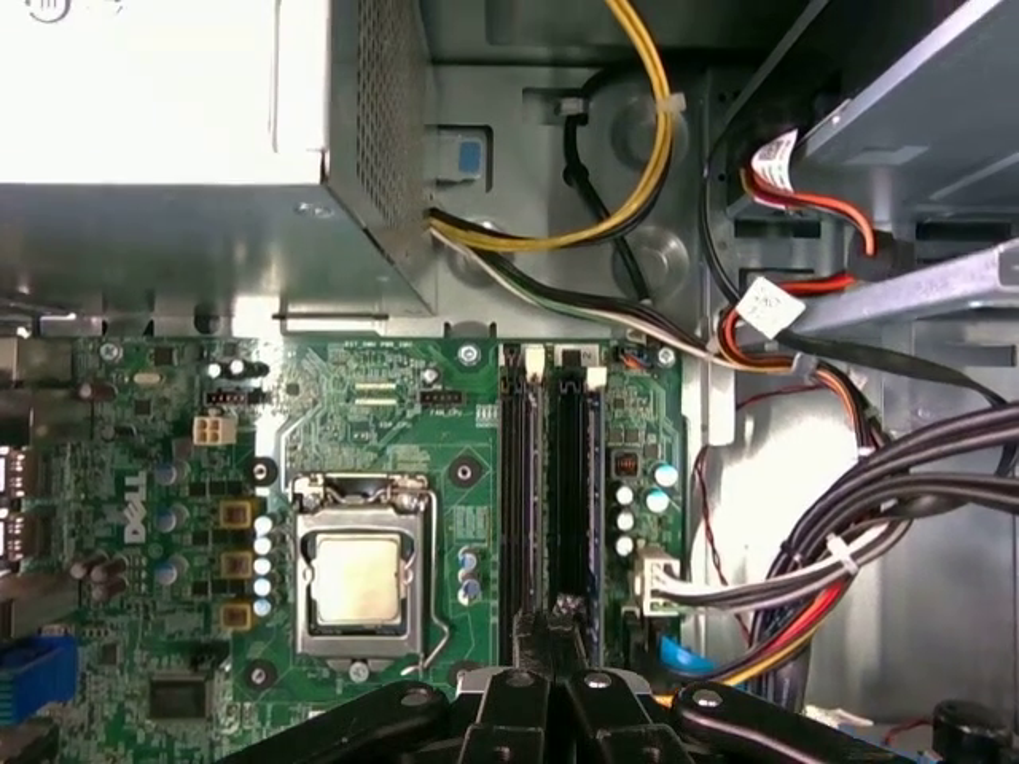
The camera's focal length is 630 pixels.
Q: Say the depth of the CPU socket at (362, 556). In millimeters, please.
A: ~226 millimeters
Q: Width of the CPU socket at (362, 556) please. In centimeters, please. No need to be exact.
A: ~5 centimeters
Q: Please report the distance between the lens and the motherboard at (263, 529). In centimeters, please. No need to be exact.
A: ~22 centimeters
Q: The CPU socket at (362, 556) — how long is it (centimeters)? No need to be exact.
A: ~7 centimeters
